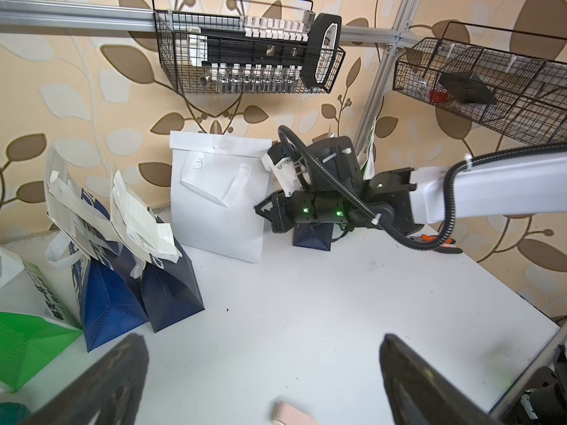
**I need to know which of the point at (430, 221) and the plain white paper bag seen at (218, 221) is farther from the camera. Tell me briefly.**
I'd go with the plain white paper bag seen at (218, 221).

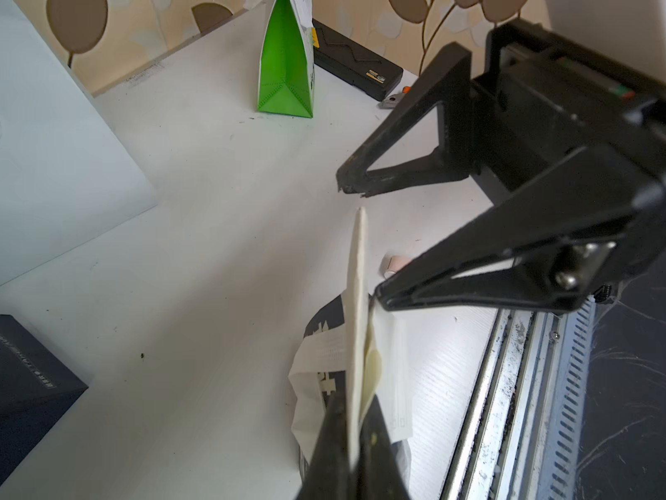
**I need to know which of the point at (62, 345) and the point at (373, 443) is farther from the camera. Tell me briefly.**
I'd go with the point at (62, 345).

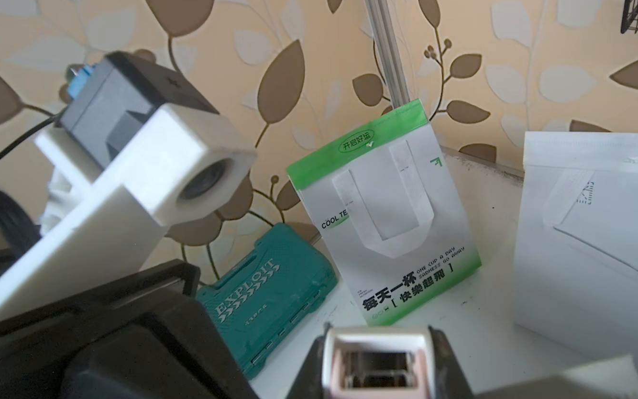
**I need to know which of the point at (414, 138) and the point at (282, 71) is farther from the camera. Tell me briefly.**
I'd go with the point at (282, 71).

